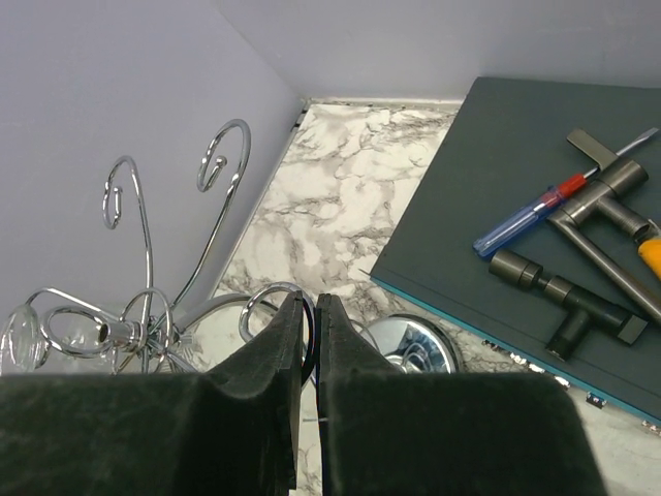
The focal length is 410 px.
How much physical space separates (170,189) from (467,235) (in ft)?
1.532

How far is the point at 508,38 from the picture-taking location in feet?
1.427

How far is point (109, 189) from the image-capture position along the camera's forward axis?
58.3 cm

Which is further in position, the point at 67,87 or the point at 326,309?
the point at 67,87

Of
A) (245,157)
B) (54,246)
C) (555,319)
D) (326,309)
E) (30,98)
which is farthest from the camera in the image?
(245,157)

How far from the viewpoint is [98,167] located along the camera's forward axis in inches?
22.35

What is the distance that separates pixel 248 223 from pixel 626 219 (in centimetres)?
55.5

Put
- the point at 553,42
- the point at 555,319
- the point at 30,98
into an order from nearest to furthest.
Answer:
the point at 555,319, the point at 553,42, the point at 30,98

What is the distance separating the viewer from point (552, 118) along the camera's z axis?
0.432m

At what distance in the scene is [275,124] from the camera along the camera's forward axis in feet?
2.510

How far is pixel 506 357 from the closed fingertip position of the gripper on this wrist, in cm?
33.4

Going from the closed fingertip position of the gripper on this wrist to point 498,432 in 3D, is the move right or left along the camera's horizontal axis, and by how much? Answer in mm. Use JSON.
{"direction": "right", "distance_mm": 19}

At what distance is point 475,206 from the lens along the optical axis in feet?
1.458

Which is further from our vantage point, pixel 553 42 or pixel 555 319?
pixel 553 42

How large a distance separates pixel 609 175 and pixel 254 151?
1.853 feet

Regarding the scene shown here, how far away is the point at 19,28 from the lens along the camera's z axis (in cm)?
47.0

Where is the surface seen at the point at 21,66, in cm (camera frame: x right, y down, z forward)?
(-37.4, -22.1, 47.9)

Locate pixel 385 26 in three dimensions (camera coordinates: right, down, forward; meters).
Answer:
(0.066, -0.283, 0.507)

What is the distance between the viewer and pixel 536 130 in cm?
43.6

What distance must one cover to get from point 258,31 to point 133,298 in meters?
0.467

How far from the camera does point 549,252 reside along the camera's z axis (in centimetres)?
38.2

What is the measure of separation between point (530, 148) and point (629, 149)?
0.090 m

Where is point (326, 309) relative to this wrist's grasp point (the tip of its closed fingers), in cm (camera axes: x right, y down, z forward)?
(0.4, -0.1, -2.4)

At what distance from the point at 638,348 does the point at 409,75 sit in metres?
0.436

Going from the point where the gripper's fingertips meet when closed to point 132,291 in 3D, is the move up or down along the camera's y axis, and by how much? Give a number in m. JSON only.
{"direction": "down", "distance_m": 0.047}

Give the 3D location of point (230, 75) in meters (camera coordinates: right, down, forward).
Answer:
(-0.173, -0.294, 0.677)

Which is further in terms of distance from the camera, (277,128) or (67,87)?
(277,128)
